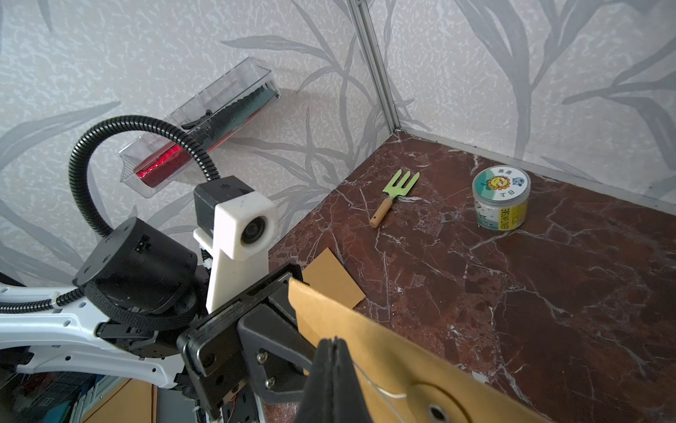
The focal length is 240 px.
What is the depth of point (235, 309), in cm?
16.4
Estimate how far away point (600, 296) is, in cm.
34.3
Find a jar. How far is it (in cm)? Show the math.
Position in the image: (501, 185)
Edges: (501, 165), (501, 230)
Apparent size = 230 - 165 = 65 px
True size ≈ 11.3 cm
Distance from the camera = focal length * true size / apparent size = 240 * 11.3 / 65 = 41.7 cm
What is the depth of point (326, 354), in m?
0.083
